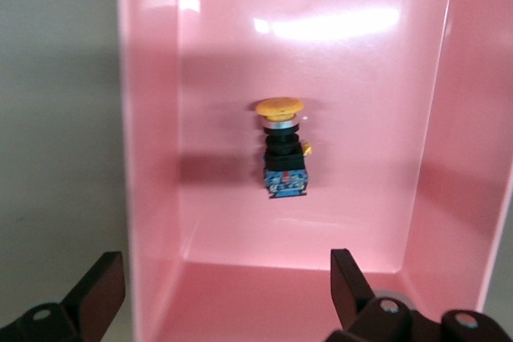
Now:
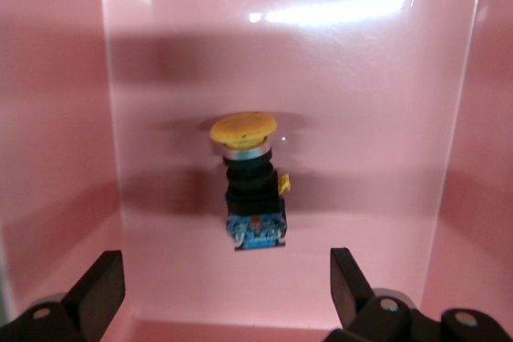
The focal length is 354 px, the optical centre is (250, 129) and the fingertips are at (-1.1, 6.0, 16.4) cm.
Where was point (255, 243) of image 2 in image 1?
[284, 193]
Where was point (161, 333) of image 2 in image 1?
[204, 270]
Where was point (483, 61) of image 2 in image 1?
[449, 65]
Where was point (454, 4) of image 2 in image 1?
[429, 23]
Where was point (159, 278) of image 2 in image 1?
[205, 226]
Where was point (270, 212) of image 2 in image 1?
[296, 169]
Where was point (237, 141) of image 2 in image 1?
[277, 115]
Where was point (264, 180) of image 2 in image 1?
[294, 145]
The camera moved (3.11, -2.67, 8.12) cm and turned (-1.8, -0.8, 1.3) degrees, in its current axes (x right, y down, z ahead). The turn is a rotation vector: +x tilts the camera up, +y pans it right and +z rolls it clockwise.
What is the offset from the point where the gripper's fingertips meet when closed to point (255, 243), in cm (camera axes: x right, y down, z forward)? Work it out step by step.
In image 1: (284, 193)
Lens distortion: small
Corrected for the turn = (284, 193) rotated by (1.8, 0.8, -1.3) degrees = (290, 181)
Disparity in y = 181 - 243 = -62 px
Pixels from centre = 181 - 129 = 52 px
Depth = (focal length * move down - pixels from centre * move ahead) / disparity = (354 * (-2.67) - 52 * 8.12) / (-62) = (-945.18 - 422.24) / (-62) = -1367.42 / (-62) = 22.1 cm
Right of the camera = (x - centre x) * depth / focal length = (255 - 250) * 22.1 / 354 = 0.3 cm
Down from the camera = (y - centre y) * depth / focal length = (243 - 129) * 22.1 / 354 = 7.1 cm
Offset = (right, down, depth) - fingertips = (0.3, 7.1, 22.1) - (-1.1, 6.0, 16.4) = (1.4, 1.1, 5.7) cm
Between the fingers? no
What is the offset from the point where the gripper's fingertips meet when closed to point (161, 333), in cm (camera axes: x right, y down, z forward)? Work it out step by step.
In image 1: (204, 270)
Lens distortion: small
Corrected for the turn = (204, 270) rotated by (1.8, 0.8, -1.3) degrees = (213, 258)
Disparity in y = 258 - 333 = -75 px
Pixels from centre = 258 - 129 = 129 px
Depth = (focal length * move down - pixels from centre * move ahead) / disparity = (354 * (-2.67) - 129 * 8.12) / (-75) = (-945.18 - 1047.48) / (-75) = -1992.66 / (-75) = 26.6 cm
Right of the camera ~ -6.8 cm
Down from the camera ~ 15.5 cm
Offset = (right, down, depth) - fingertips = (-6.8, 15.5, 26.6) - (-1.1, 6.0, 16.4) = (-5.7, 9.5, 10.2) cm
Between the fingers? no
